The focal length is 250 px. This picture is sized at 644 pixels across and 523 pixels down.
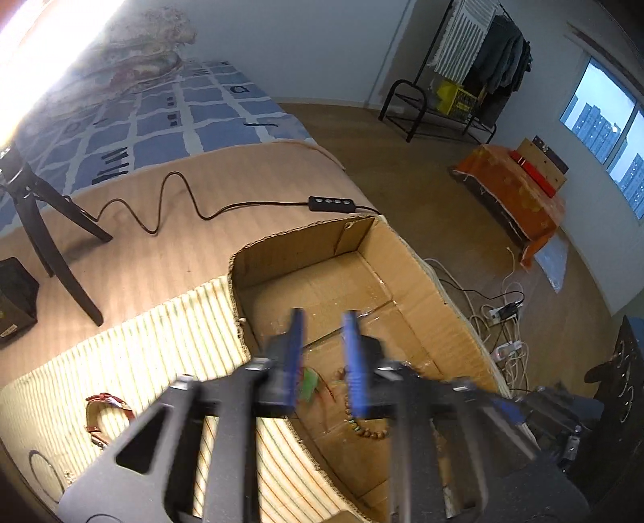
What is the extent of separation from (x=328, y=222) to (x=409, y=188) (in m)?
0.99

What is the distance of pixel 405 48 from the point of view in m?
1.34

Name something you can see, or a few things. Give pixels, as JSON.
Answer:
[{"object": "small tripod", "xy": [36, 229]}]

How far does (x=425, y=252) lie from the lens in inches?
33.55

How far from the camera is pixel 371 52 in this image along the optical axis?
131.5 cm

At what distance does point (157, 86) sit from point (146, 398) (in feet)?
3.13

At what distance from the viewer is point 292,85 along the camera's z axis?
132.8cm

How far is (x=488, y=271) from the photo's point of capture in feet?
2.93

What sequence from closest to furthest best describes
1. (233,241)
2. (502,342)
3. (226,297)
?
(226,297) → (233,241) → (502,342)

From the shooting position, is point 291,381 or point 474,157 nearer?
point 291,381

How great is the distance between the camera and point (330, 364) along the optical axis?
216mm

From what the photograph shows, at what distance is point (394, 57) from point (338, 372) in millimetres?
2075

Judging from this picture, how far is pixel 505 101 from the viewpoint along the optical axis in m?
1.41

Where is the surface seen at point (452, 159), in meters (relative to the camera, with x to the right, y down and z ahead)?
(0.951, -0.693, 1.549)

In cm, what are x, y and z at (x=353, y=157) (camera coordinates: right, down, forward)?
(14.7, -46.8, 114.1)

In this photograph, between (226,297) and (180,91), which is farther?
(180,91)

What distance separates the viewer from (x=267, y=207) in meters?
0.33

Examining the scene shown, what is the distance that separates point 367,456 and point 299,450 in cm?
6.1
